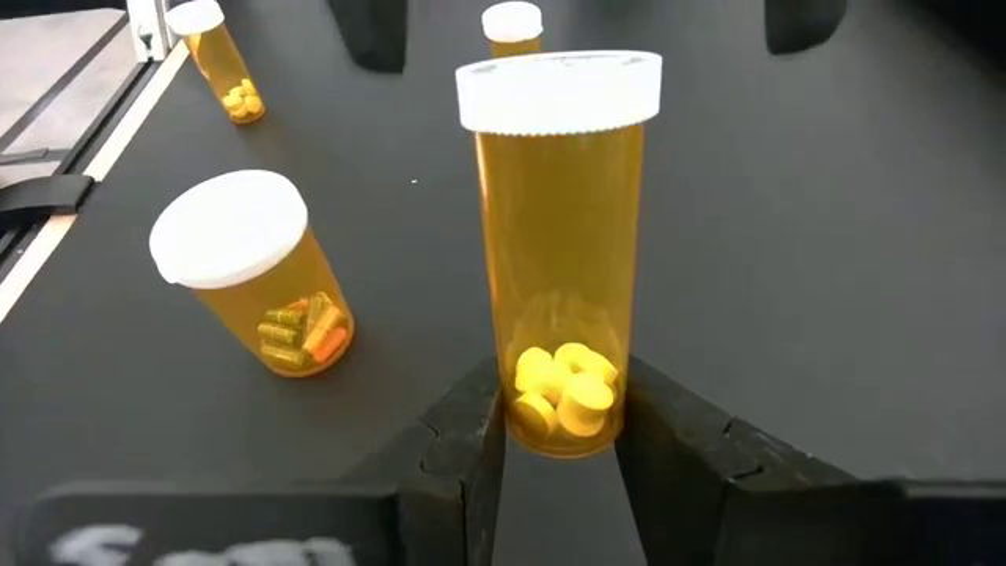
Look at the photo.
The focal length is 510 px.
[INFO] grip width for the white cap at (228, 228) (cm): 4.4
[INFO] the white cap at (228, 228) camera depth (cm): 15.3
